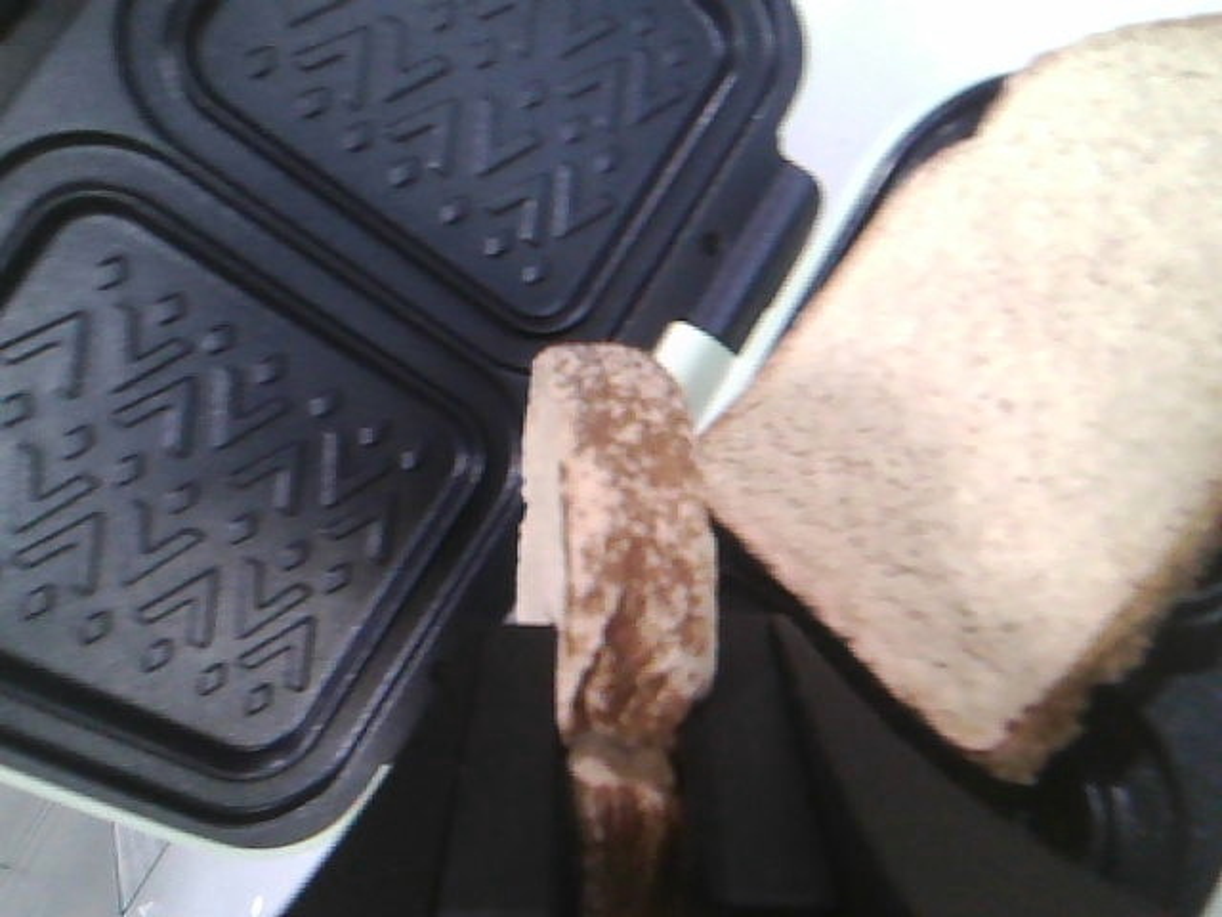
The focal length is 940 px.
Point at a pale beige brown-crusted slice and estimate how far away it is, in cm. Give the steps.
Position in the image: (617, 562)
Edge pixels: (558, 629), (715, 629)
Span in pixels = 715 - 558 = 157 px
True span ≈ 1.5 cm
Distance from the camera = focal length * true span / span in pixels = 940 * 1.5 / 157 = 9.0 cm
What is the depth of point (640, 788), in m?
0.085
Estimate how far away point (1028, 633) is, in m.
0.136
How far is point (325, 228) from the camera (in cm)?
21.1
